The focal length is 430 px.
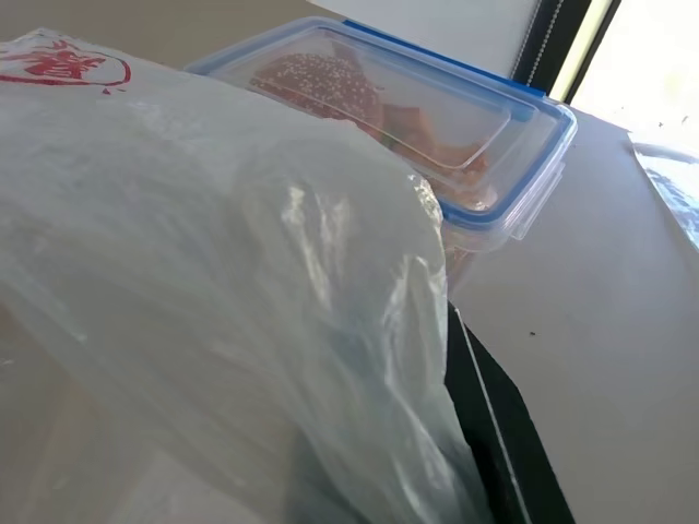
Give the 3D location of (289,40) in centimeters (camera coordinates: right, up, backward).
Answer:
(-3.7, 15.4, -29.7)

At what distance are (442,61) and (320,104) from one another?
0.333 feet

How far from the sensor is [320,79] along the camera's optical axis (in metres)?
0.271

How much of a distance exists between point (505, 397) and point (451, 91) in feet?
0.821

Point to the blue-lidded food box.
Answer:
(437,121)

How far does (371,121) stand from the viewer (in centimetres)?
24.6

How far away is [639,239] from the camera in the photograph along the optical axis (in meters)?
0.319

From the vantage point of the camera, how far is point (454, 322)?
2.90 inches

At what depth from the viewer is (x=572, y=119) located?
26.6 cm

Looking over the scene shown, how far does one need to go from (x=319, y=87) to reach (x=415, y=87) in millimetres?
62

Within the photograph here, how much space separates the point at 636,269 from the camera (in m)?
0.294

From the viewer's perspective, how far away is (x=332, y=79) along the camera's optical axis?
0.894 ft

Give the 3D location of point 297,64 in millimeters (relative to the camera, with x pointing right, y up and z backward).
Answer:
(-30, 128, -279)

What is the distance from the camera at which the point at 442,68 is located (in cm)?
29.0
